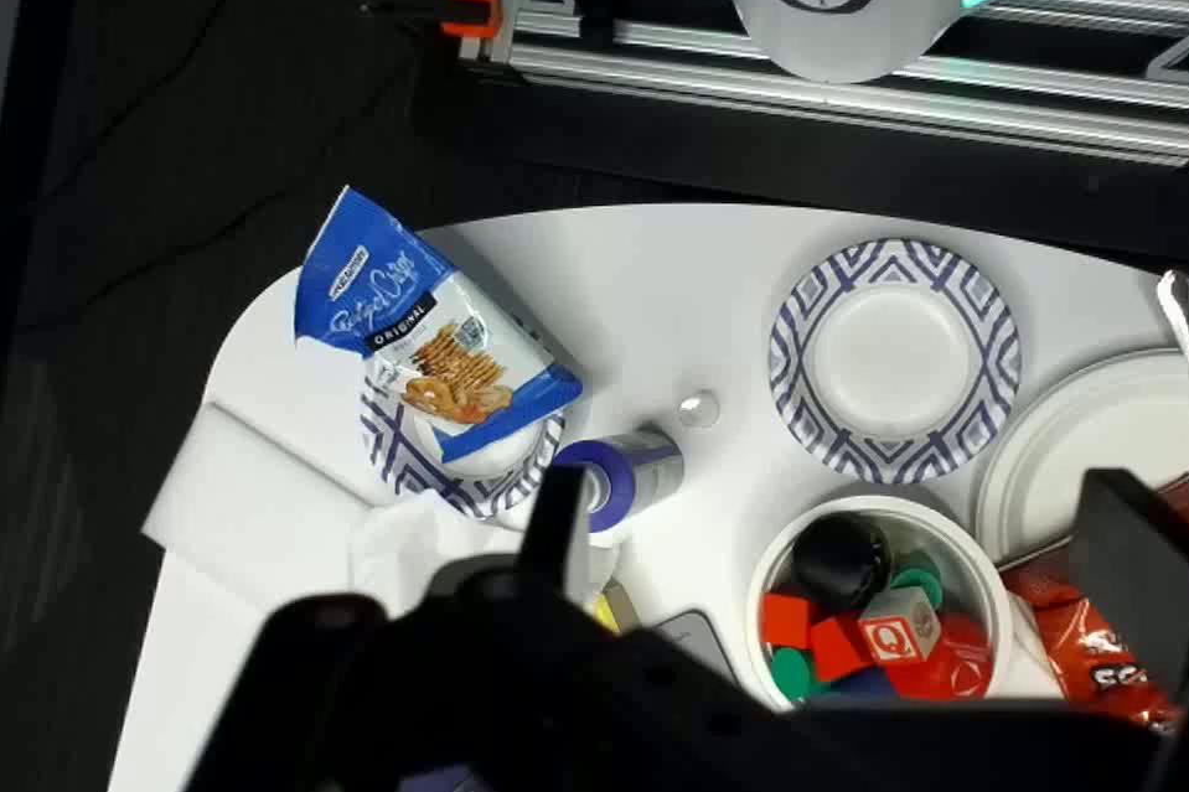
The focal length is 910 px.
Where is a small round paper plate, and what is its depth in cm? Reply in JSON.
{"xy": [892, 340], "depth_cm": 58.5}
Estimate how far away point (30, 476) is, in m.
1.708
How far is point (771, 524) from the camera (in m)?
0.611
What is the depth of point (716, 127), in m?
0.619
